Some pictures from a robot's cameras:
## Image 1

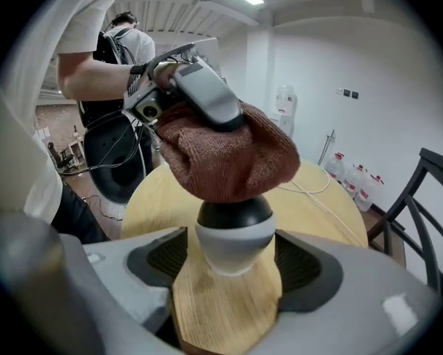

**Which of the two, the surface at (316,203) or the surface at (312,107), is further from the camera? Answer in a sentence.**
Comparing the surface at (316,203) with the surface at (312,107), the object at greater depth is the surface at (312,107).

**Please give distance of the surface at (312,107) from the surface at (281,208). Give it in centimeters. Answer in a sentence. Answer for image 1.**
The distance of the surface at (312,107) from the surface at (281,208) is about 193.9 centimeters.

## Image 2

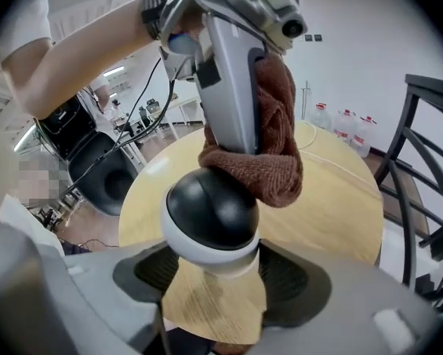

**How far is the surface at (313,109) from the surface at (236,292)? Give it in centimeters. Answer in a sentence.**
The vector from the surface at (313,109) to the surface at (236,292) has a length of 191.9 centimeters.

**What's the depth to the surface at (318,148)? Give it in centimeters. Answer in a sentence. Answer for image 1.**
Measured from the camera, the surface at (318,148) is 132.2 centimeters away.

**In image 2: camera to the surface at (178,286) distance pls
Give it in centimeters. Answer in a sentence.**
The z-distance from the camera to the surface at (178,286) is 12.5 centimeters.

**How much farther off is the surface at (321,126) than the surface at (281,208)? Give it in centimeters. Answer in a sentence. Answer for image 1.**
Relative to the surface at (281,208), the surface at (321,126) is further back by 99.3 centimeters.

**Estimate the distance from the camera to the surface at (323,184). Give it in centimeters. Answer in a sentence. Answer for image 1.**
The surface at (323,184) lies at roughly 24.6 centimeters from the camera.

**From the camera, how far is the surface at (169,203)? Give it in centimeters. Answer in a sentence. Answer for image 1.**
Looking through the camera, the surface at (169,203) is about 21.2 centimeters away.

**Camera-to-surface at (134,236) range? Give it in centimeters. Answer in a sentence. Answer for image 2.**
The surface at (134,236) has a depth from the camera of 19.5 centimeters.

